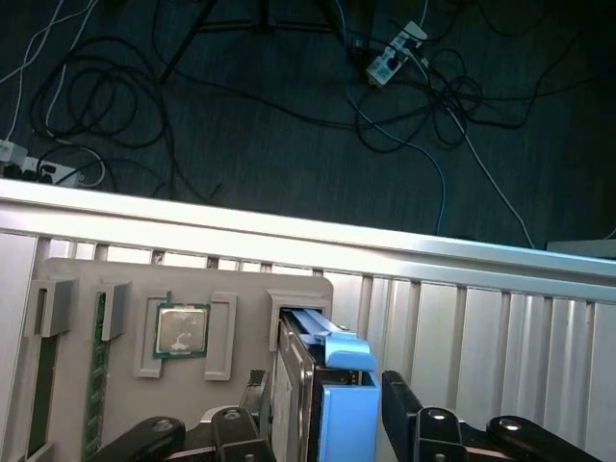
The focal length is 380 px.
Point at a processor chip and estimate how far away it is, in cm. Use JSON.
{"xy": [180, 322], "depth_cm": 26.2}
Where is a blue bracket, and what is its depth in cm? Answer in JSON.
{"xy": [347, 351], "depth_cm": 13.5}
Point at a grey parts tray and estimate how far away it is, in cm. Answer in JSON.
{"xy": [110, 384], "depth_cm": 26.1}
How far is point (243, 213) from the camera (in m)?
0.290
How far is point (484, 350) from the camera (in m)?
0.309
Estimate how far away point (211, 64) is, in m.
1.123
